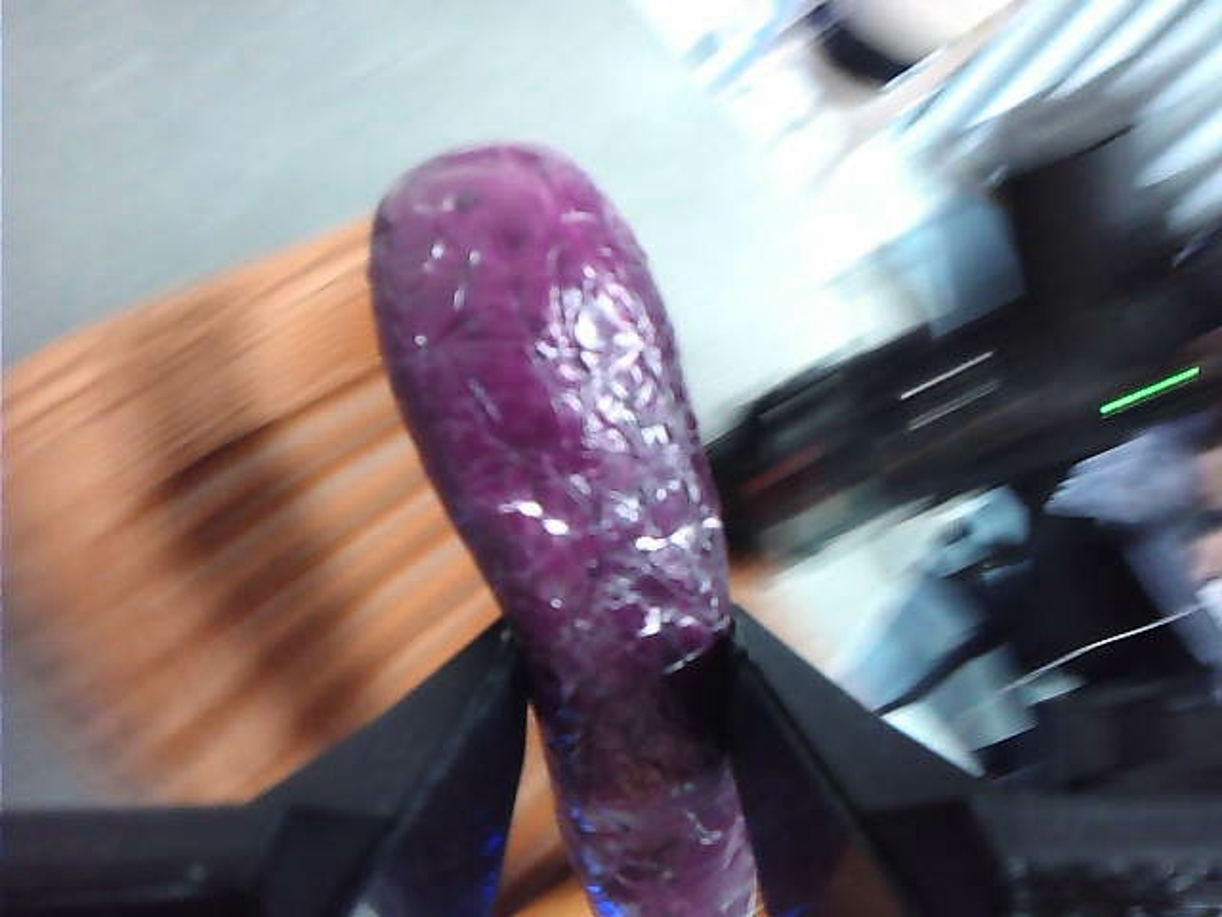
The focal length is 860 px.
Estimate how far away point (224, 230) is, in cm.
44.8
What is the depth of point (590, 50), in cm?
74.6
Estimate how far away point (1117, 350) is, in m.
0.23
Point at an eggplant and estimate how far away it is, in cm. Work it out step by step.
Location: (552, 514)
Edges: (483, 577), (714, 491)
Apparent span = √((714 - 483)² + (577 - 491)²) = 246 px
Physical span ≈ 3.1 cm
Distance = focal length × physical span / apparent span = 860 × 3.1 / 246 = 10.8 cm
